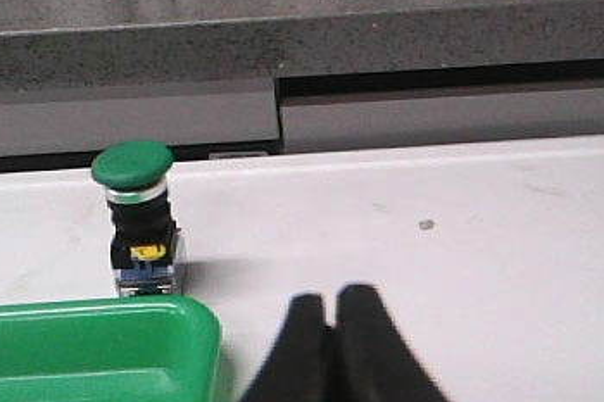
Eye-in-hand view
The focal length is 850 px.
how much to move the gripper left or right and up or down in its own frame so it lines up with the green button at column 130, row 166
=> left by 9.6cm, then down by 8.8cm
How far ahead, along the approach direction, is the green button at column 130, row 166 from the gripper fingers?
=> ~26.6cm
